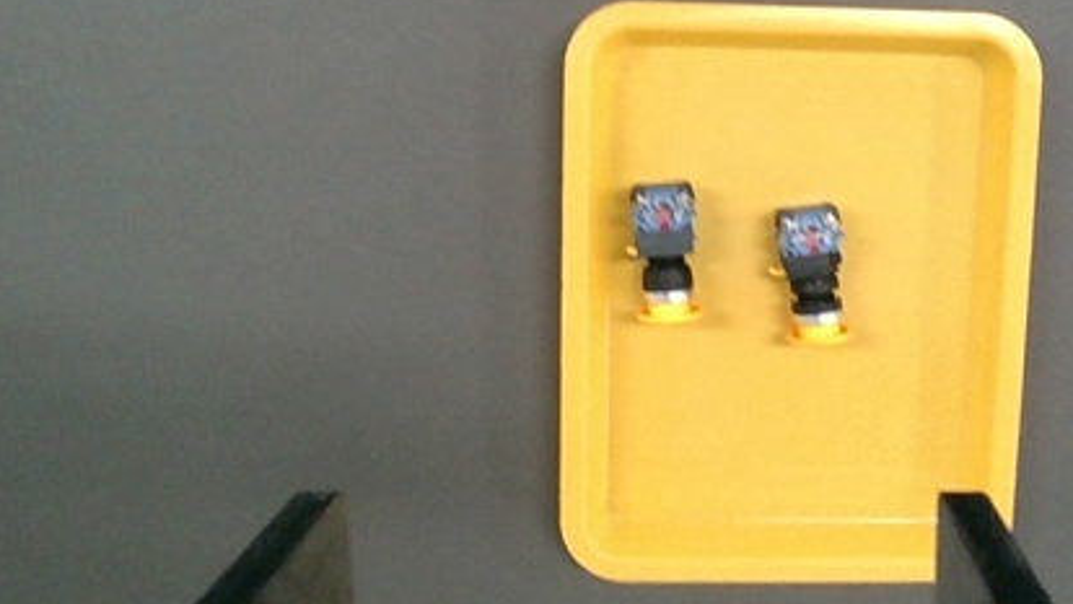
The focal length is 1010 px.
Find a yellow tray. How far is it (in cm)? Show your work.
Pixel: (729, 454)
Endpoints: (790, 578), (805, 8)
Size in the image = sqrt((805 - 790)^2 + (578 - 8)^2) = 570 px
True size ≈ 33.2 cm
Distance from the camera = focal length * true size / size in the image = 1010 * 33.2 / 570 = 58.8 cm
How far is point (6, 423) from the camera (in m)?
0.590
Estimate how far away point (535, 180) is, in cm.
58.3
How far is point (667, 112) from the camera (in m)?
0.577
